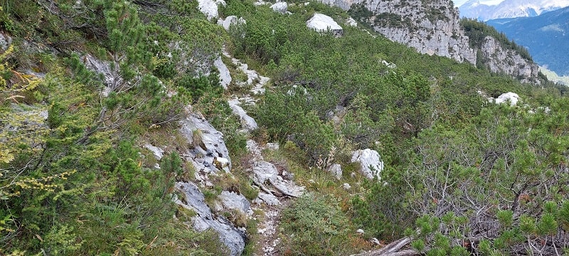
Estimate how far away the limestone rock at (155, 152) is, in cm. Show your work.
Endpoints: (145, 143), (161, 159)
Real size ~ 34.0 cm
Size in the image = sqrt((161 - 145)**2 + (159 - 143)**2) = 23 px
Focal length ~ 330 px
Depth = focal length * real size / size in the image = 330 * 34.0 / 23 = 487.8 cm
